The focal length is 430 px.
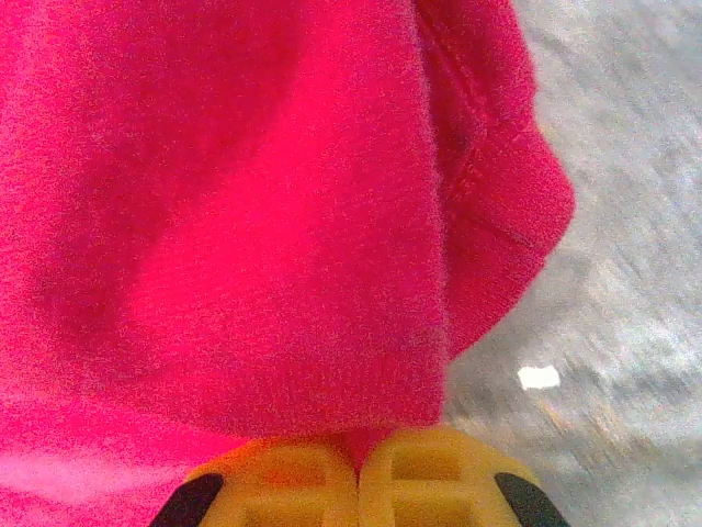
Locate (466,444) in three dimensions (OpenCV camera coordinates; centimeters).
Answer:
(1.9, 3.0, 7.2)

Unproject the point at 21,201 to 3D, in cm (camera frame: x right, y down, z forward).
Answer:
(-6.3, -1.2, 8.0)

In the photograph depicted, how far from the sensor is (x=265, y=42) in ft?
0.248

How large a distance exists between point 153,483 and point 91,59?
0.094m

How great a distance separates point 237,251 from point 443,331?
4.1cm

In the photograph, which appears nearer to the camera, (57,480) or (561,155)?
(561,155)

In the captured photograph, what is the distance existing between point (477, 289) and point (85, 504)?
0.374 feet

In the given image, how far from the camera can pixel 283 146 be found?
0.261 feet

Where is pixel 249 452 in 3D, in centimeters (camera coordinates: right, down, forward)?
(-1.7, 3.1, 7.0)

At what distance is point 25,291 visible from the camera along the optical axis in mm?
82

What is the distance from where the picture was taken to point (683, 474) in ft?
0.311

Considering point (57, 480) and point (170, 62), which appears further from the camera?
point (57, 480)

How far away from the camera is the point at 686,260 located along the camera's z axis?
0.264ft

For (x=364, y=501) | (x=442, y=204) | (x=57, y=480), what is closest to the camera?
(x=364, y=501)

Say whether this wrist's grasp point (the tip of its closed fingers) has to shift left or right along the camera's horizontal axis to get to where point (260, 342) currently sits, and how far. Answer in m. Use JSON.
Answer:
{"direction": "left", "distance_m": 0.018}

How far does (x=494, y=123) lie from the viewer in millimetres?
75

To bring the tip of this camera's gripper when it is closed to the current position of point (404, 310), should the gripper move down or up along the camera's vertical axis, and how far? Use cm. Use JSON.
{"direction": "up", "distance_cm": 2.7}

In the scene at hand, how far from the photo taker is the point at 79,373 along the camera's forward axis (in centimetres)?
8.4

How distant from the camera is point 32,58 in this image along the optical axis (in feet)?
0.249

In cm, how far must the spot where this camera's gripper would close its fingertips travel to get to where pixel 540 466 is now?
4.5

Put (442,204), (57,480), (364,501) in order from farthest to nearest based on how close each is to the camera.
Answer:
(57,480), (442,204), (364,501)

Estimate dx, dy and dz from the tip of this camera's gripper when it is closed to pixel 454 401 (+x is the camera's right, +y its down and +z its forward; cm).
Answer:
(2.2, -0.4, 0.3)

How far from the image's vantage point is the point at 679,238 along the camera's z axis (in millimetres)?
79

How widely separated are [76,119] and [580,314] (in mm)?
105

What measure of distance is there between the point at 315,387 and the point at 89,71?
70 mm

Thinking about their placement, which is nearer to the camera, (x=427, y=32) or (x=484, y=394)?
(x=427, y=32)
